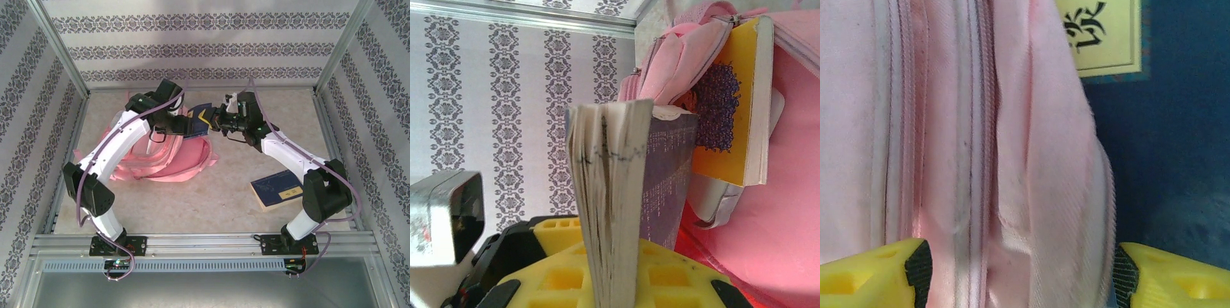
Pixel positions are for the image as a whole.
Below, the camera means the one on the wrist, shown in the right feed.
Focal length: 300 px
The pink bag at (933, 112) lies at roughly 10.2 cm from the camera.
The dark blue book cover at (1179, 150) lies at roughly 9.5 cm from the camera.
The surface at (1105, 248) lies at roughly 8.8 cm from the camera.
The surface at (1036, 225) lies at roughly 8.8 cm from the camera.
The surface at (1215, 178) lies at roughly 9.2 cm from the camera.
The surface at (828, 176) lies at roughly 10.5 cm from the camera.
